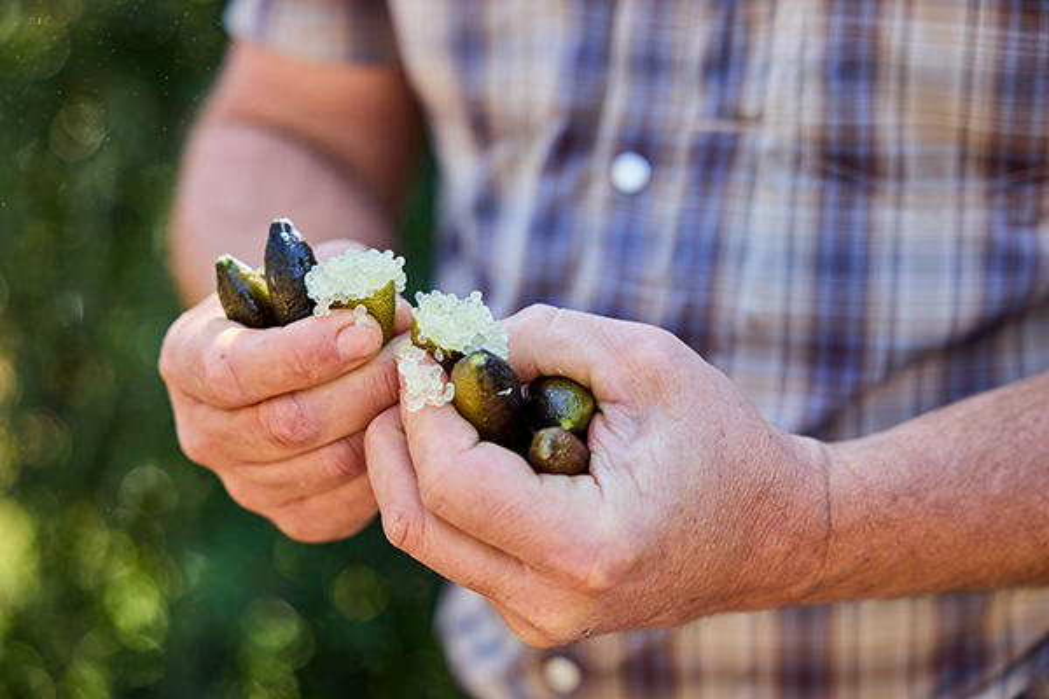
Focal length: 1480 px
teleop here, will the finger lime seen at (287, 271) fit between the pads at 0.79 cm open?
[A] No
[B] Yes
[A]
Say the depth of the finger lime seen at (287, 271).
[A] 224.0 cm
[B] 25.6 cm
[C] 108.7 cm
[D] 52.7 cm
[D]
